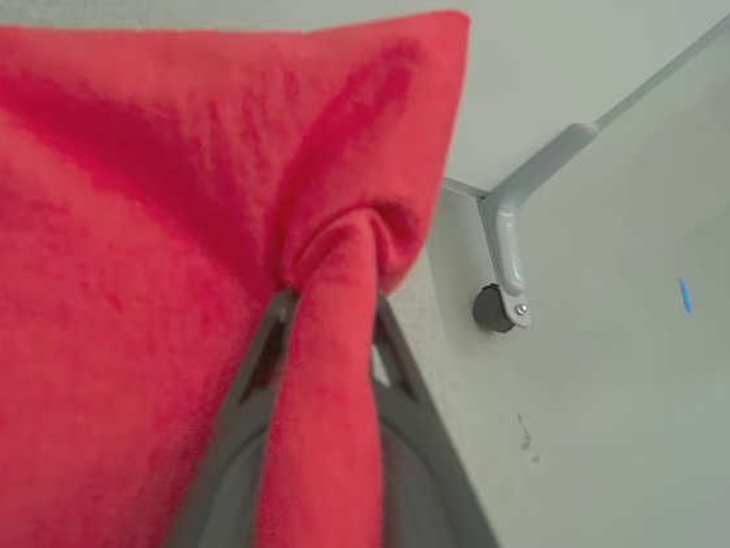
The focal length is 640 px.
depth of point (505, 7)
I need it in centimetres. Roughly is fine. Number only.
70
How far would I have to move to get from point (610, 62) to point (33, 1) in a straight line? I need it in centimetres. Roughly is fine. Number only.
74
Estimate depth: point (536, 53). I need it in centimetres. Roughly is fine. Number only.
77
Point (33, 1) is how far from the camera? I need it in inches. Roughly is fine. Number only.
9
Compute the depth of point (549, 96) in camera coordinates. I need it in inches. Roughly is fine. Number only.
33
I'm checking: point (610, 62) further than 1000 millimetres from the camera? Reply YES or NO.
NO.
